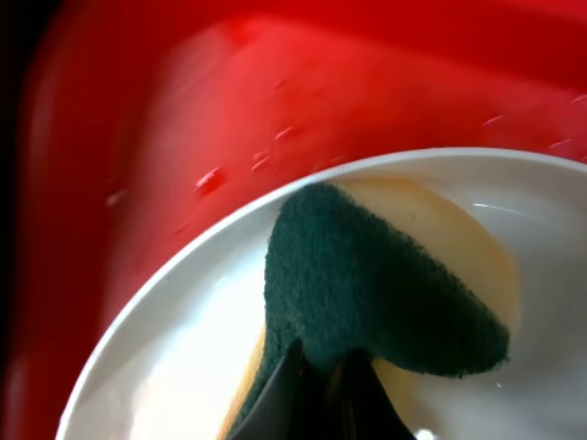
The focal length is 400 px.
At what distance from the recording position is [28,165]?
0.088 metres

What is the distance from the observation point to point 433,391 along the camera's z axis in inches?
4.09

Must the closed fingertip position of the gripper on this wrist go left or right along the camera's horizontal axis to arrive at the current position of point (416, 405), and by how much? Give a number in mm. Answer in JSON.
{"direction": "right", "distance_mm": 26}

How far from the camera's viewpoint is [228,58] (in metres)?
0.095

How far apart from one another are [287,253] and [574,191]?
0.070 meters

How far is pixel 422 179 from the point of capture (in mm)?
94

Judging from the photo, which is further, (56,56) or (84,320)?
(84,320)

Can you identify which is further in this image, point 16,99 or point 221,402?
point 221,402

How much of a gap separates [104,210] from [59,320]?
0.029m

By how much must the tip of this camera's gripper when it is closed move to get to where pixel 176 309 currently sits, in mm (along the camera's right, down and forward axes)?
(-36, -12, 5)

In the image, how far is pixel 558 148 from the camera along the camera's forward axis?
9.7 centimetres

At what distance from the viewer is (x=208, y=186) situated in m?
0.100

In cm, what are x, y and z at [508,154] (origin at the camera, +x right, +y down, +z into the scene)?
(5.1, -1.6, 9.0)

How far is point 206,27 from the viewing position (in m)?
0.093

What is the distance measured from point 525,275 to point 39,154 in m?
0.116

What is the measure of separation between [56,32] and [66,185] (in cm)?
3.2

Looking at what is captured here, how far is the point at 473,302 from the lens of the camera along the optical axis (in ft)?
0.317

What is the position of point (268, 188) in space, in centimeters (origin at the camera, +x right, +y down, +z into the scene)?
(-0.6, -0.8, 10.0)

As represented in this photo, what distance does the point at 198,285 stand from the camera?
98mm

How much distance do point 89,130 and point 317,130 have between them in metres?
0.052

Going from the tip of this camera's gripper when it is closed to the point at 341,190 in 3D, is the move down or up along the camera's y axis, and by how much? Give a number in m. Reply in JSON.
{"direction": "up", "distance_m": 0.041}

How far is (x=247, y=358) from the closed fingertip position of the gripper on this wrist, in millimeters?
20

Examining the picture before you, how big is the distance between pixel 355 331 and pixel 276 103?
57 mm

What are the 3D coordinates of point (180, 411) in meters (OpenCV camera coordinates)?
(-0.029, 0.050, 0.106)
